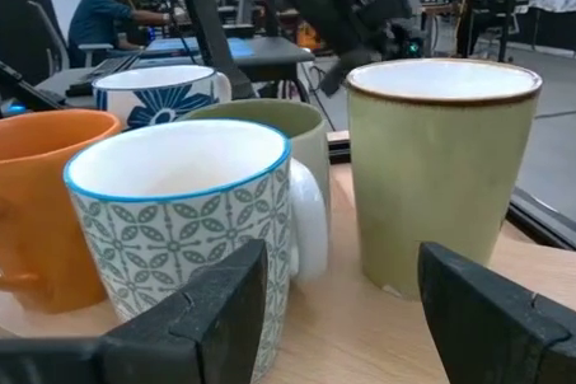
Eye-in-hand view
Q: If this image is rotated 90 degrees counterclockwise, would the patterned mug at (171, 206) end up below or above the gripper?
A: Below
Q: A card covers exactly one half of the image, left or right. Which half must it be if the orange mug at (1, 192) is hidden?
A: Left
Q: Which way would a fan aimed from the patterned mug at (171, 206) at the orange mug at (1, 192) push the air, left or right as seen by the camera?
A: Left
